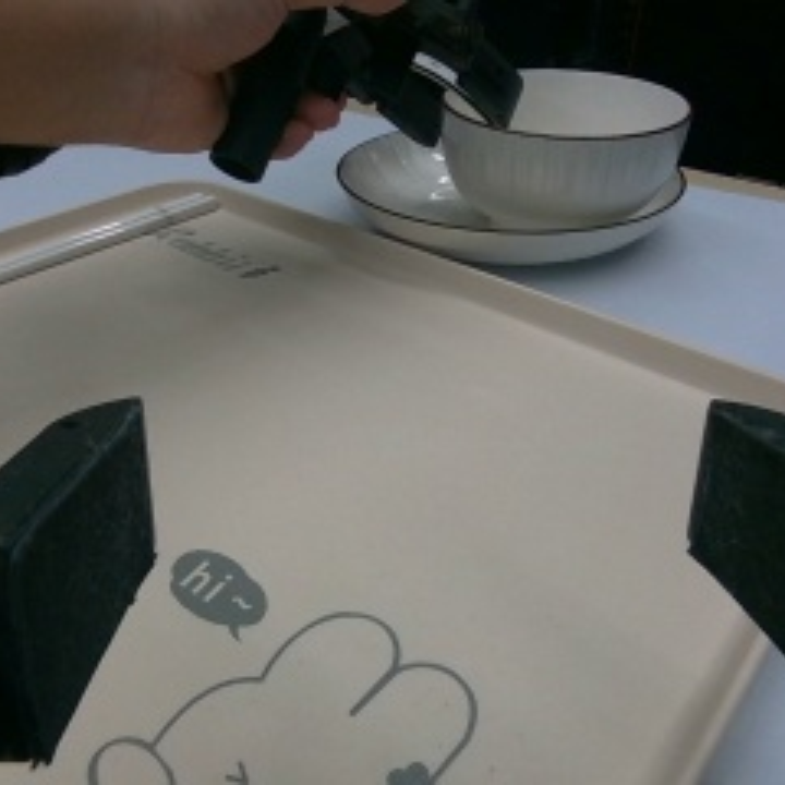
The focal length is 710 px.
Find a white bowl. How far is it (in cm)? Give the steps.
Location: (574, 168)
Opposite edges: (443, 147), (681, 147)
Size in the image = 681 - 443 = 238 px
True size: about 10.5 cm
Depth = focal length * true size / size in the image = 710 * 10.5 / 238 = 31.3 cm
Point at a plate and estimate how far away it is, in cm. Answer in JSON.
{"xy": [394, 174], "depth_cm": 43.6}
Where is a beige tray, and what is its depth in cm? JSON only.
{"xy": [426, 433], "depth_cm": 24.5}
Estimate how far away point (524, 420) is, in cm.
24.9
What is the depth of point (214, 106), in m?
0.279
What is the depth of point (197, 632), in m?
0.179
